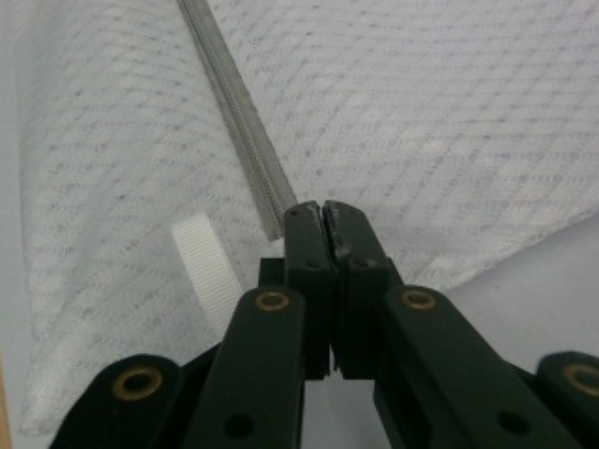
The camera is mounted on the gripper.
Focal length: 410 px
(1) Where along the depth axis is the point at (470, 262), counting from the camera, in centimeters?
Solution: 10.3
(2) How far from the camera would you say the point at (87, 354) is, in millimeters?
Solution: 95
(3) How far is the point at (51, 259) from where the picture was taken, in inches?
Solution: 4.2
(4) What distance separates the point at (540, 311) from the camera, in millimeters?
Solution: 99
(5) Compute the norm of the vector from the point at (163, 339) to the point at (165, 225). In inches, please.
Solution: 1.1
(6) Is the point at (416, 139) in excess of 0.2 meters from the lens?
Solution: no
